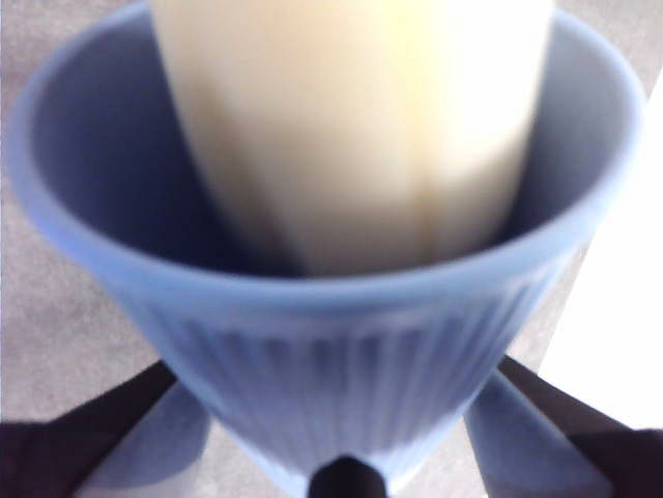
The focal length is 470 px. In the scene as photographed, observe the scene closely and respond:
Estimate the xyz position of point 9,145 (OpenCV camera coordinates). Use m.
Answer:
(-0.042, -0.013, 0.060)

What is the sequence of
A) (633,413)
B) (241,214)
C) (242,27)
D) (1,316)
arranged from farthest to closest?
1. (633,413)
2. (1,316)
3. (241,214)
4. (242,27)

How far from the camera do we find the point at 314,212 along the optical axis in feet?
0.345

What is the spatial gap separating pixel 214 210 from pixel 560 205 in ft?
0.237

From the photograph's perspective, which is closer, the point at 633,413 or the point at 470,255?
the point at 470,255

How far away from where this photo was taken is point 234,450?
0.277 metres

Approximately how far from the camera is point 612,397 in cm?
67.5

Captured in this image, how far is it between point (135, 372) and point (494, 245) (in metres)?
0.167

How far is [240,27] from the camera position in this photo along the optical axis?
0.086 m

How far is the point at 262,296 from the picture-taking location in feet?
0.159

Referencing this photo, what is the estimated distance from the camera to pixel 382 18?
0.286 feet

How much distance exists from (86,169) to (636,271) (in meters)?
0.701

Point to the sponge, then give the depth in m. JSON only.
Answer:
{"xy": [351, 126], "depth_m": 0.096}

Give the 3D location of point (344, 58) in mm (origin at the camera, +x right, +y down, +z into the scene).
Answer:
(1, -36, 90)

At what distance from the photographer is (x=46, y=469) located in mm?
59

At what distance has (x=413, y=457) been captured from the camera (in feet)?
0.293

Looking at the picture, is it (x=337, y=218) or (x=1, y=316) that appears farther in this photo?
(x=1, y=316)

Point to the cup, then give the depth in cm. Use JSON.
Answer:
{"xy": [333, 341], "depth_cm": 5.3}
